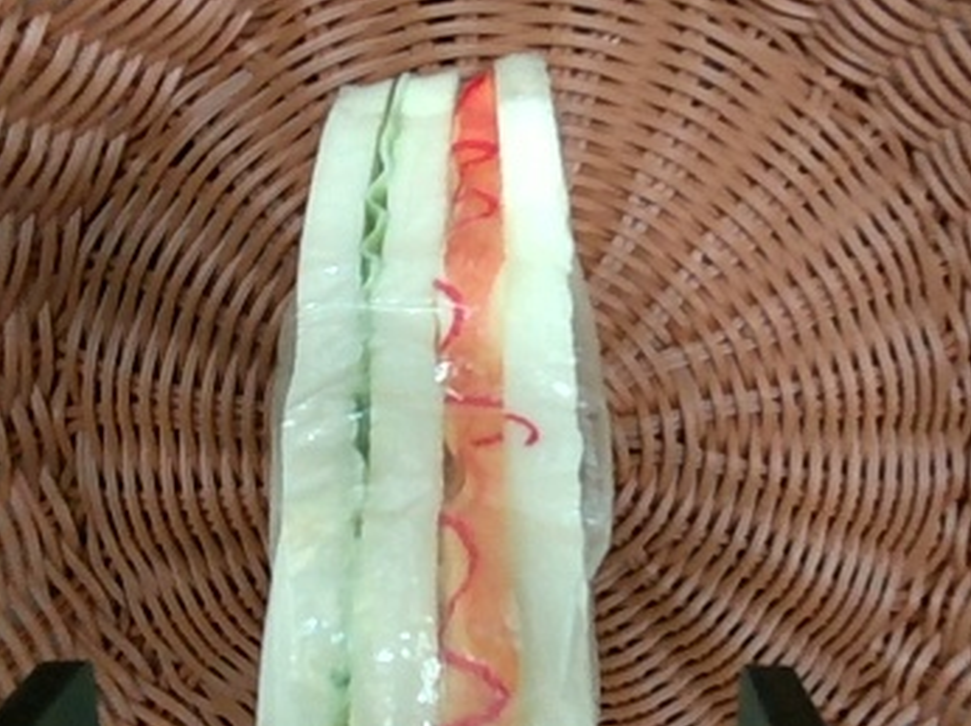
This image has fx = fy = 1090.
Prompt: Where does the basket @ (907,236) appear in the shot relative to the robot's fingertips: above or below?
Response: The basket @ (907,236) appears above the robot's fingertips in the shot.

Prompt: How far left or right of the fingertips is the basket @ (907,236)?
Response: Roughly 105 millimeters to the right for the basket @ (907,236).

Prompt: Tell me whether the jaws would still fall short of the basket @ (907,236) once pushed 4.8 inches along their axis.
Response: No.

